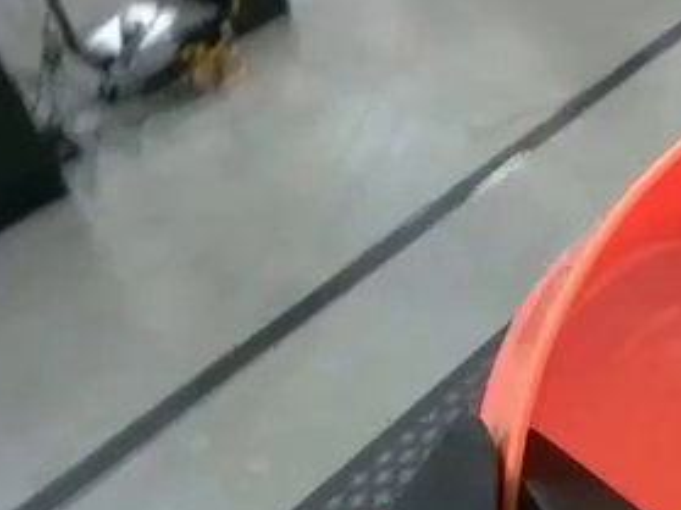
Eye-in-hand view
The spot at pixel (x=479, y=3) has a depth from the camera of 3.22 m.
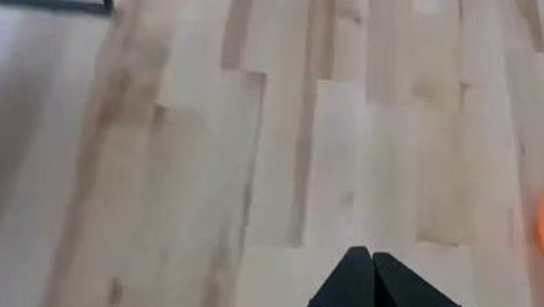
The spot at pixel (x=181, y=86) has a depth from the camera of 0.41 m.
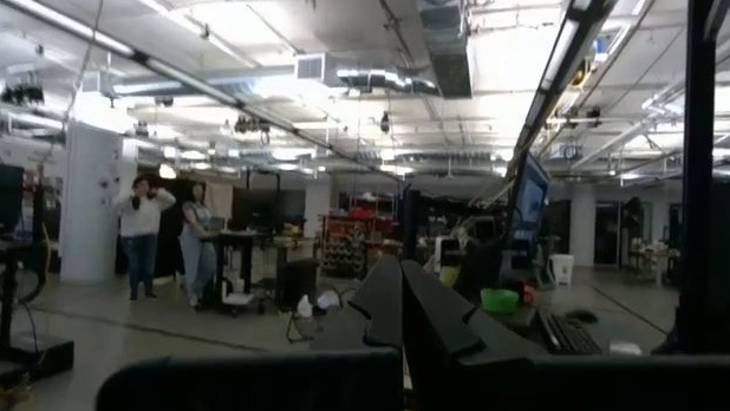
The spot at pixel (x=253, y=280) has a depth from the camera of 4.34 m.
